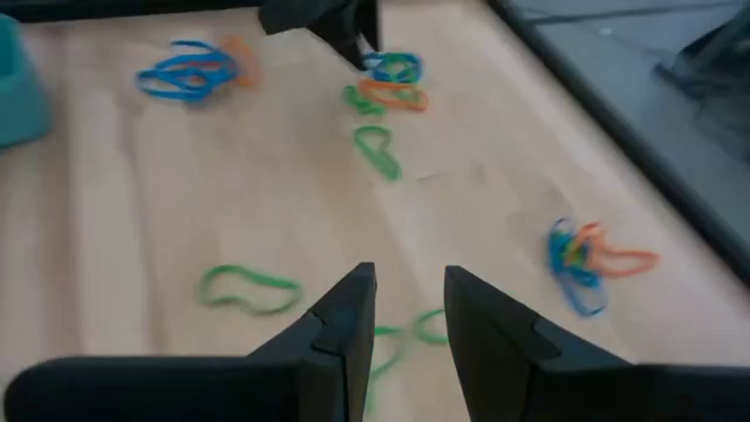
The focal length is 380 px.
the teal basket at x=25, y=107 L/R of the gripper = left
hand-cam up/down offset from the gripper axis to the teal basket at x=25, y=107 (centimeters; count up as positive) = 3.0
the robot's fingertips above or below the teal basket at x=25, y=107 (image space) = below
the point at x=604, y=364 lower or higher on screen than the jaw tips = lower
